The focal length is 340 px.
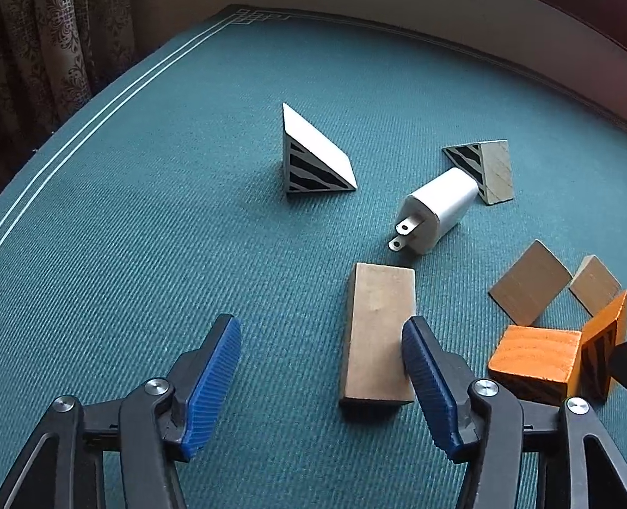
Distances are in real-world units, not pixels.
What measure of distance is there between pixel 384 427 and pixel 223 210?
0.132m

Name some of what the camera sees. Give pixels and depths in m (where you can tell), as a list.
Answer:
- smooth white plug adapter (436,211): 0.145 m
- striped wooden wedge (485,170): 0.190 m
- plain wooden plank (379,336): 0.125 m
- white striped prism (316,154): 0.166 m
- bench (101,246): 0.154 m
- patterned beige curtain (19,1)

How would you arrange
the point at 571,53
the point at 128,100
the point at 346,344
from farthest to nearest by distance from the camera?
the point at 571,53, the point at 128,100, the point at 346,344

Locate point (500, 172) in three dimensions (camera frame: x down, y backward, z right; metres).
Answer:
(-0.054, -0.194, 0.125)

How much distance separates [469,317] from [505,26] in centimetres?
46.1

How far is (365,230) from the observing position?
0.175 meters

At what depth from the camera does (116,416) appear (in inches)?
2.74

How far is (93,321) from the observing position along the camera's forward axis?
13.0cm

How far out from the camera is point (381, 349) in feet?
0.401

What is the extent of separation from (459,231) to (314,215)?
0.084 meters

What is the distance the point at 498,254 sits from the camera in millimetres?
173

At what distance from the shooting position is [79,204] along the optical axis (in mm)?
168

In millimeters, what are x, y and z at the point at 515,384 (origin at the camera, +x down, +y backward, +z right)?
(60, -123, 90)

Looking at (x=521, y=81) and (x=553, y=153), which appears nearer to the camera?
(x=553, y=153)

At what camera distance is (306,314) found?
0.145m

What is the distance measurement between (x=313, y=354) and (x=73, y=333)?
0.370 feet

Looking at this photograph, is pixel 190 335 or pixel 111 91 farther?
pixel 111 91

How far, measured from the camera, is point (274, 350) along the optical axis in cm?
13.4
